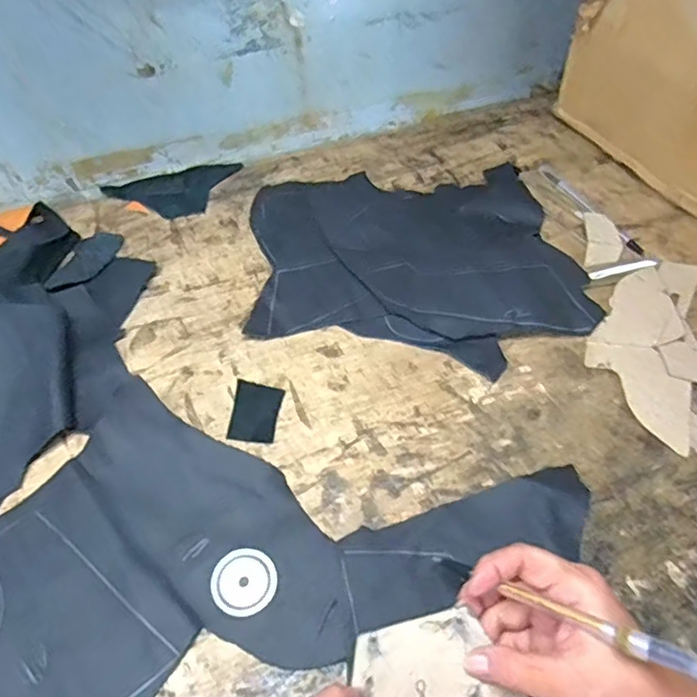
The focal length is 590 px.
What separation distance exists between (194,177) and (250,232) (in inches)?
4.18

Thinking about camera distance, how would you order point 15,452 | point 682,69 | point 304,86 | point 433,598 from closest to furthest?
1. point 433,598
2. point 15,452
3. point 682,69
4. point 304,86

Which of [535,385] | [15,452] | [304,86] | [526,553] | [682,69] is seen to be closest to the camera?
[526,553]

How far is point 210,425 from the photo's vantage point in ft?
1.47

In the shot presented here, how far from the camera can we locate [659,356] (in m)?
0.49

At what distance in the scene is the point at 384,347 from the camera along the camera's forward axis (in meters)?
0.50

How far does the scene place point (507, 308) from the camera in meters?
0.50

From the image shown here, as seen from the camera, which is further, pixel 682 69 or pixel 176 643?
pixel 682 69

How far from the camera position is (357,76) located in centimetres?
64.4

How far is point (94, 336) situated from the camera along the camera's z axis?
0.49 meters

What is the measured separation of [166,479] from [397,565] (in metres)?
0.17

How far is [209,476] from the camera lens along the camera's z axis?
0.41 meters

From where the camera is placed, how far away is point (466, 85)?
27.96 inches

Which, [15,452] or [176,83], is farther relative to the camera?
[176,83]

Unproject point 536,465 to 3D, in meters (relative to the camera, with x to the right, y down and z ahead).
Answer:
(0.137, 0.085, 0.433)

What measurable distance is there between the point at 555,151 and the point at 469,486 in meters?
0.43

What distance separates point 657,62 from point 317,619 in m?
0.56

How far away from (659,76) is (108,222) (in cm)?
54.4

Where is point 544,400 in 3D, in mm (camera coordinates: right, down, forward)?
(154, 41, 468)

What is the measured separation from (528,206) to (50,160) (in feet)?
1.56

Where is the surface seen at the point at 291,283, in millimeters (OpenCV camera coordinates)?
(-51, -58, 533)

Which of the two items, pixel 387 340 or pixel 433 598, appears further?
pixel 387 340

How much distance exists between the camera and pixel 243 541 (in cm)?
39.1
